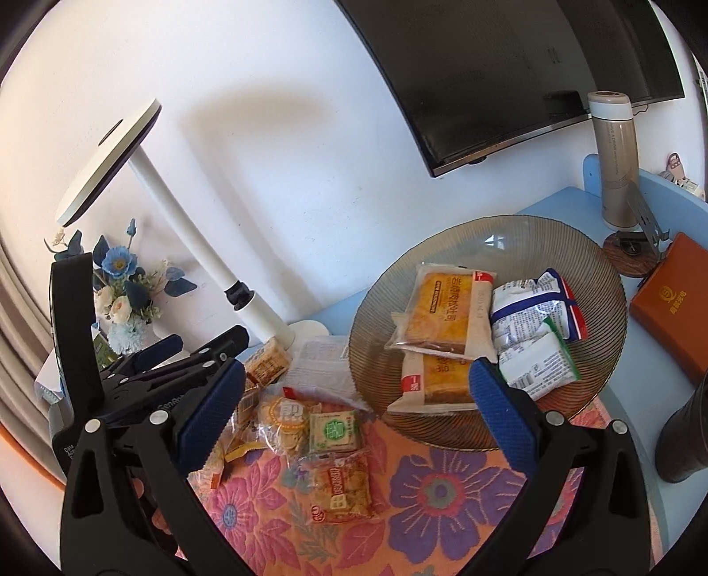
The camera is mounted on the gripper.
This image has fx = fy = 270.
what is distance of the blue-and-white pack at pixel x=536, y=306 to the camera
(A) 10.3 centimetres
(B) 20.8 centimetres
(B)

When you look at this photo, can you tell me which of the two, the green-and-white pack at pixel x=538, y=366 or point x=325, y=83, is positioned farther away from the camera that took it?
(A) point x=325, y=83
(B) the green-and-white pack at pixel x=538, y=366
(A)

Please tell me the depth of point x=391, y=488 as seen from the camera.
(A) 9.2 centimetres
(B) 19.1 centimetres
(B)

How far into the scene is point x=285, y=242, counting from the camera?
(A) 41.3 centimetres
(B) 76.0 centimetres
(A)

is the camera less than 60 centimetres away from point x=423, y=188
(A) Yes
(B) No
(A)

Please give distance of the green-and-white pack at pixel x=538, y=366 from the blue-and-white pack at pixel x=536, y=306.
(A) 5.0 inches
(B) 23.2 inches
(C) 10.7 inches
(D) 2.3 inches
(D)

